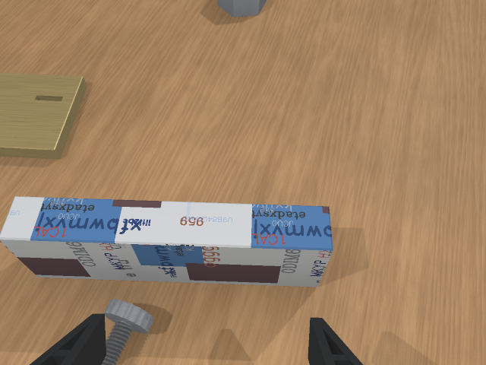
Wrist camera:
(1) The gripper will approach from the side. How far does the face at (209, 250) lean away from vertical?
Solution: 1°
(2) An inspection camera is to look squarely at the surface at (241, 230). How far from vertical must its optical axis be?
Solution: 0°
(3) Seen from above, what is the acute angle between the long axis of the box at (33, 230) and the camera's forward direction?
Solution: 89°
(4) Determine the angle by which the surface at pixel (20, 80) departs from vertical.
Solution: 90°
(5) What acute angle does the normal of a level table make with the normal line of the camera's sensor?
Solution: 34°
